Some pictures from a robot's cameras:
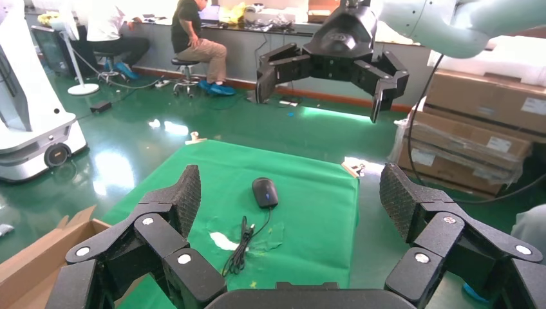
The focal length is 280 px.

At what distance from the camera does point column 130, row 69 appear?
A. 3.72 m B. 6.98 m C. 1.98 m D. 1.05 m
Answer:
A
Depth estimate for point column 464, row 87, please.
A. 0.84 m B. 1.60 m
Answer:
B
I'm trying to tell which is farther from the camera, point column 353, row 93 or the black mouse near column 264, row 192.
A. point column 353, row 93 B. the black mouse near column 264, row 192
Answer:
A
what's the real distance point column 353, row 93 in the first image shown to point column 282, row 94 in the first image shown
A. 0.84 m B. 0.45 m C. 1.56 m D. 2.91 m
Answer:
A
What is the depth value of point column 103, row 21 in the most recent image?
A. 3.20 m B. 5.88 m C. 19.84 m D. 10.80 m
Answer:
A
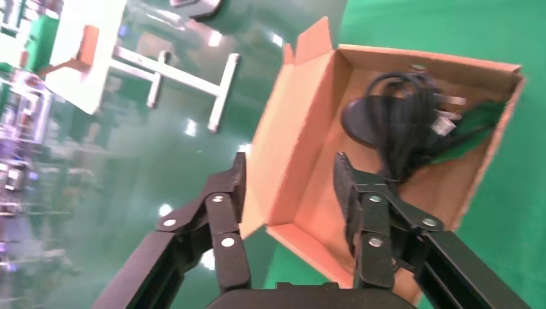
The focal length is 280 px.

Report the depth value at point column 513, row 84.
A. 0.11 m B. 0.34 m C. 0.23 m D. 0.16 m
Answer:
C
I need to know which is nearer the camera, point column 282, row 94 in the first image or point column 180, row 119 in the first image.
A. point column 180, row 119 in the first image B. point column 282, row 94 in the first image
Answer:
A
